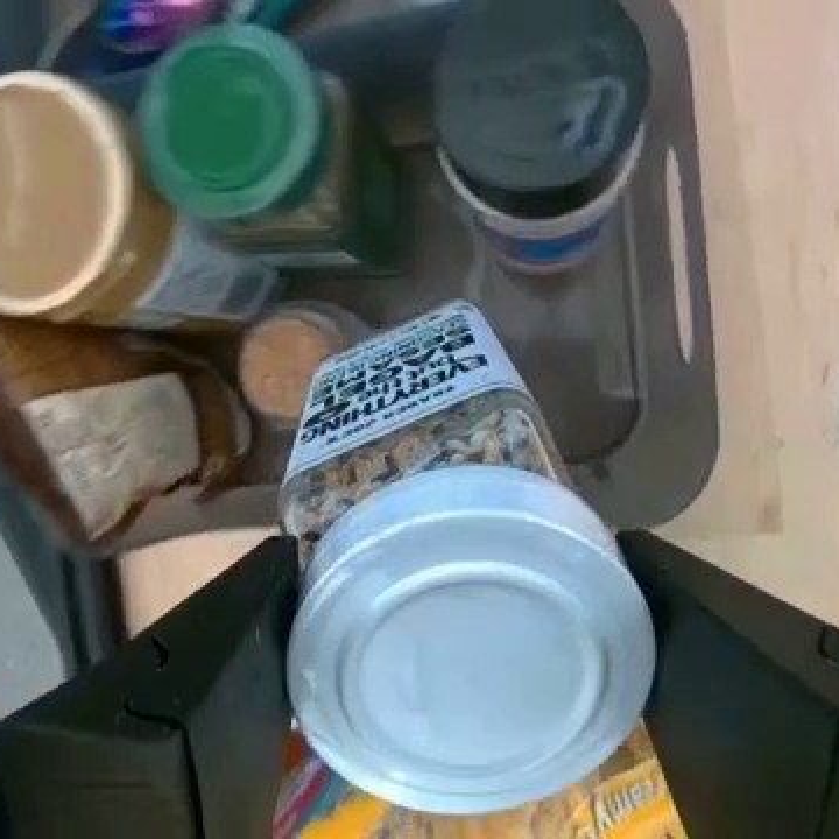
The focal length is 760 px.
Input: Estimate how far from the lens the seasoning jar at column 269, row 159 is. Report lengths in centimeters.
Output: 17.8 centimeters
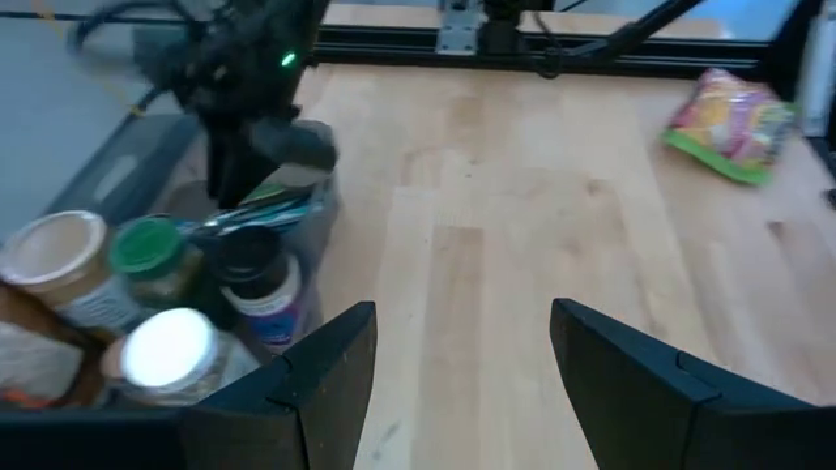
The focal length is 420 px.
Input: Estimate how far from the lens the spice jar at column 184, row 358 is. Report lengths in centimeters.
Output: 22.3 centimeters
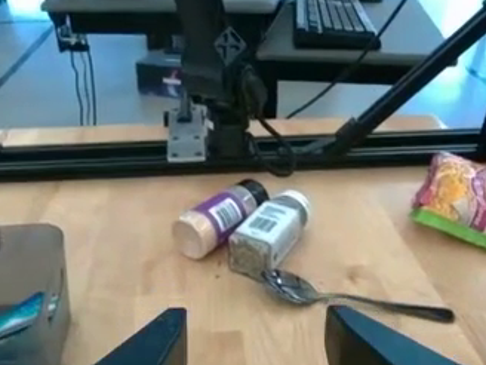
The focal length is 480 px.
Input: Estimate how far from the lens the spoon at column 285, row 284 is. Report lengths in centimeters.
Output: 43.7 centimeters
